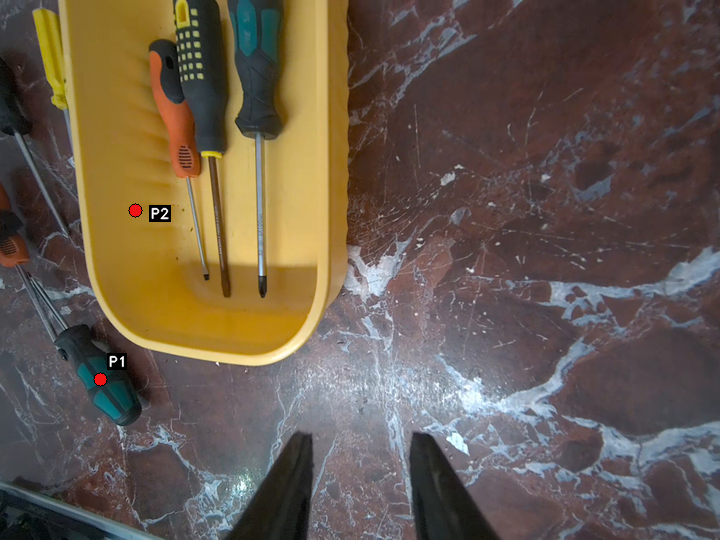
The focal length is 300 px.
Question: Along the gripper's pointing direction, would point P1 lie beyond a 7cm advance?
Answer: yes

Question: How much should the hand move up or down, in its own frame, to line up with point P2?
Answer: 3.0cm up

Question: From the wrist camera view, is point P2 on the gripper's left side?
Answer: yes

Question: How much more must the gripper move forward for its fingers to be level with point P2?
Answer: 14.1cm

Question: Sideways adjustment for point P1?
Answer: 22.7cm left

